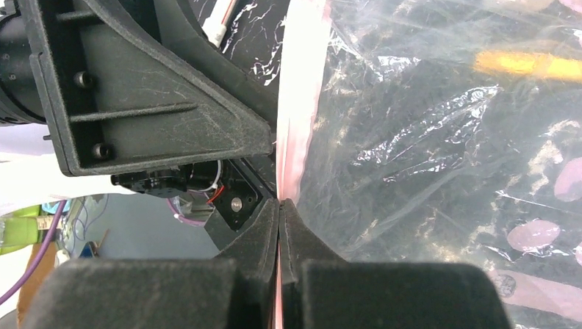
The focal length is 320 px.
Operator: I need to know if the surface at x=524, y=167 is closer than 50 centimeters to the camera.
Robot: Yes
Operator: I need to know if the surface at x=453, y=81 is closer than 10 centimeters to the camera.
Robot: No
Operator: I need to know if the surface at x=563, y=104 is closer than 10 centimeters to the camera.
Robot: No
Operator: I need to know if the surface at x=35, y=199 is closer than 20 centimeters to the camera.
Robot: No
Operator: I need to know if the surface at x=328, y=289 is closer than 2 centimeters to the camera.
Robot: No
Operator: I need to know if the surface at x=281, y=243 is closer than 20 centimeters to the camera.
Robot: Yes
